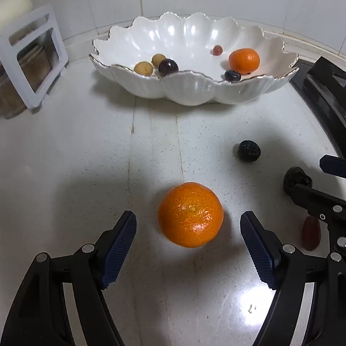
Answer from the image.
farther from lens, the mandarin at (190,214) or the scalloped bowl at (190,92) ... scalloped bowl
